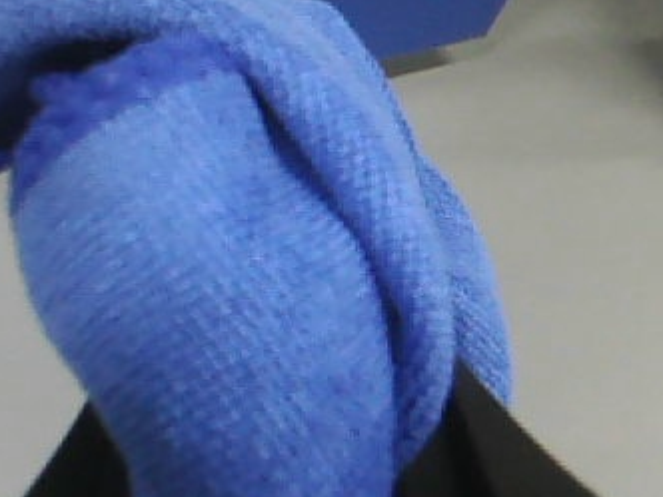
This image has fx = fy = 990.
### Given pixel x=420, y=238 and pixel x=570, y=256, return the one closer to the camera.
Of pixel x=420, y=238 and pixel x=570, y=256, the camera is closer to pixel x=420, y=238.

### Now determine: pixel x=72, y=154 or pixel x=450, y=76, which is farther from the camera?
Given pixel x=72, y=154 and pixel x=450, y=76, the farther one from the lens is pixel x=450, y=76.

### Which one is less deep in the scene, pixel x=204, y=300 or pixel x=40, y=364?
Between pixel x=204, y=300 and pixel x=40, y=364, the one more in the foreground is pixel x=204, y=300.

### If I'm looking through this camera, how far away is pixel x=232, y=60? I need it in inches. Roughly is fine.
Relative to the camera, pixel x=232, y=60 sits at a depth of 4in.

### So how far is pixel x=204, y=300 from pixel x=232, y=60? I need it in inches. Roughly is fine.
The actual distance between pixel x=204, y=300 and pixel x=232, y=60 is close to 1in.

